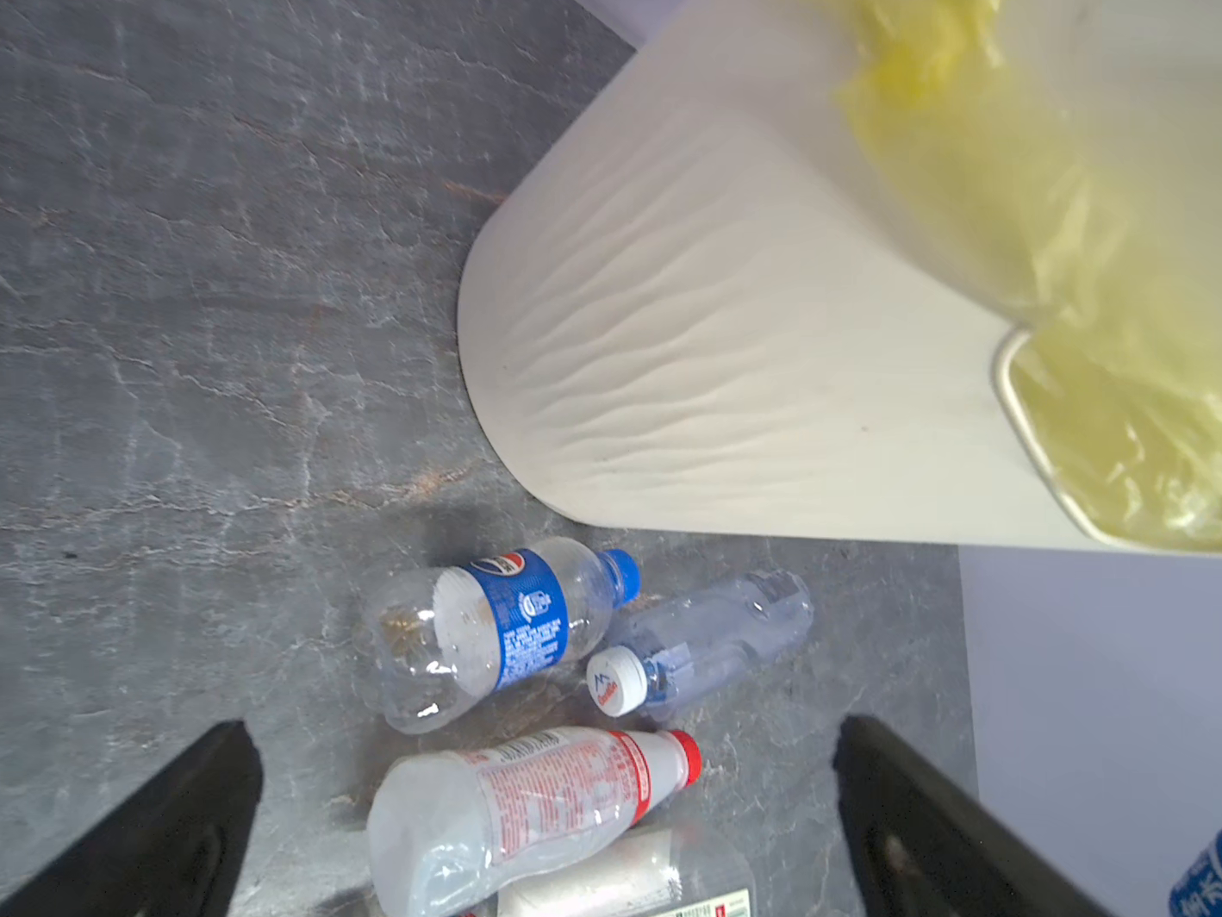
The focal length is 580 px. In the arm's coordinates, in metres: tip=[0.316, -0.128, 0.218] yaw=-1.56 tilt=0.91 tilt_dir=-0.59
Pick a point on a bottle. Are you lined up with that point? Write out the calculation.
Bottle: at (463, 629)
Going straight down, the gripper lands at: (254, 651)
Offset right in the picture ≈ 0.068 m
Offset up in the picture ≈ 0.009 m
Picture right, in the arm's axes = (cos(yaw), sin(yaw)) = (cos(-1.56), sin(-1.56)) = (0.011, -1.000)
Picture up, in the arm's axes = (-sin(yaw), cos(yaw)) = (1.000, 0.011)
Move = offset right · picture right + offset up · picture up = 0.068 · (0.011, -1.000) + 0.009 · (1.000, 0.011) = (0.010, -0.068) m
Target = tip + move = (0.316, -0.128) + (0.010, -0.068) = (0.326, -0.196) m
Length of the move = √(0.010² + (-0.068)²) = 0.069 m
Lined up (within 0.02 m)? 0.069 ≥ 0.02, so no
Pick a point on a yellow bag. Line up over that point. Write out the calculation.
Yellow bag: at (1146, 227)
Going straight down, the gripper lands at: (254, 651)
Offset right in the picture ≈ 0.078 m
Offset up in the picture ≈ 0.082 m
Picture right, in the arm's axes = (cos(yaw), sin(yaw)) = (cos(-1.56), sin(-1.56)) = (0.011, -1.000)
Picture up, in the arm's axes = (-sin(yaw), cos(yaw)) = (1.000, 0.011)
Move = offset right · picture right + offset up · picture up = 0.078 · (0.011, -1.000) + 0.082 · (1.000, 0.011) = (0.083, -0.077) m
Target = tip + move = (0.316, -0.128) + (0.083, -0.077) = (0.399, -0.205) m
Length of the move = √(0.083² + (-0.077)²) = 0.113 m
Lined up to begin with (within 0.02 m)? 0.113 ≥ 0.02, so no
